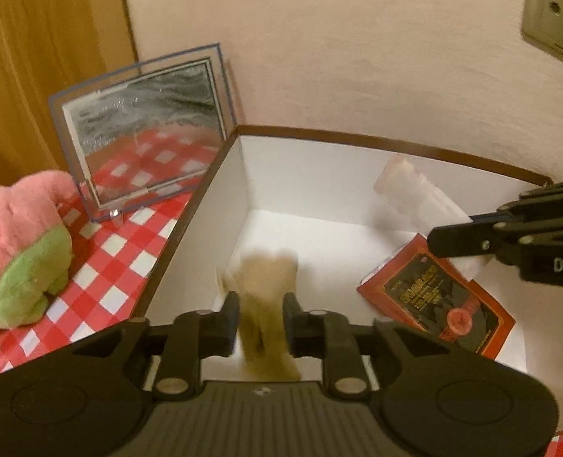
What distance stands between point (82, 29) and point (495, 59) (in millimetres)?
512

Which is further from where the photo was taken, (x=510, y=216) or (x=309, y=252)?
(x=309, y=252)

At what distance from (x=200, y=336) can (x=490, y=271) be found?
13.37 inches

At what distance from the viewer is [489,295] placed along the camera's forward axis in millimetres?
271

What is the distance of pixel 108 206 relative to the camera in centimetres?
34.6

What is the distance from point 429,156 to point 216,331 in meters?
0.249

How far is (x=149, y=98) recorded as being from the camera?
30.9 cm

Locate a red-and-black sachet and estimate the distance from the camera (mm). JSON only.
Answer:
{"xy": [437, 301], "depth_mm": 272}

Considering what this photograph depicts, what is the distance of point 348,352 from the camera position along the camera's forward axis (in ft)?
0.249

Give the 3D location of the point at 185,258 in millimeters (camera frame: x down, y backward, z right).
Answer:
(22, -210, -68)

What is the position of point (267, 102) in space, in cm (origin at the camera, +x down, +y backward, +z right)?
(-16.4, -37.2, -1.7)

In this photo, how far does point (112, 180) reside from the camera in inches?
13.21

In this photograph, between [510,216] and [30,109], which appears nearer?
[510,216]

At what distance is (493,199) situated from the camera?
0.266 m

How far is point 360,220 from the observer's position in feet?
1.113

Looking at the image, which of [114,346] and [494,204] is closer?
[114,346]

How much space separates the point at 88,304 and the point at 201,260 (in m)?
0.162

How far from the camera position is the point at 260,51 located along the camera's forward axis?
0.322 meters
